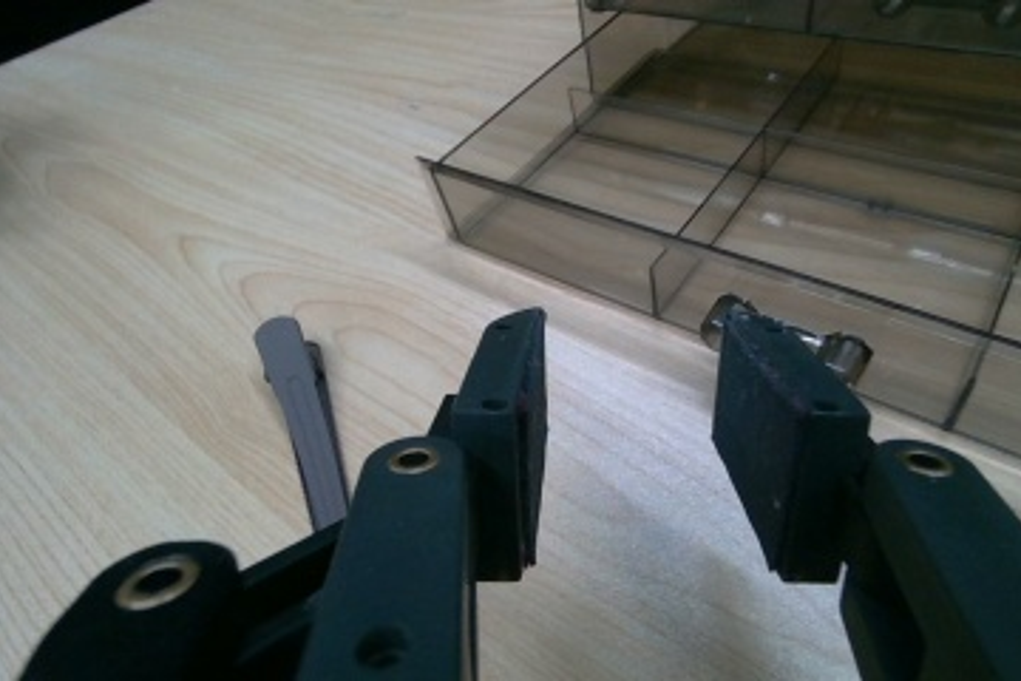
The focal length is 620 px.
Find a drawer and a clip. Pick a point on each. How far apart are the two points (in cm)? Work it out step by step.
Drawer: pixel (860, 242), depth: about 17.2 cm
Clip: pixel (307, 418), depth: about 15.7 cm
Offset across the image: about 15.5 cm
Depth offset = 17.2 - 15.7 = 1.5 cm
Total distance = sqrt(offset across the image^2 + depth offset^2) = sqrt(15.5^2 + 1.5^2) = 15.6 cm
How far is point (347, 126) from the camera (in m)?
0.270
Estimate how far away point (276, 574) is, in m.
0.063
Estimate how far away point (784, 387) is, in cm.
7.6
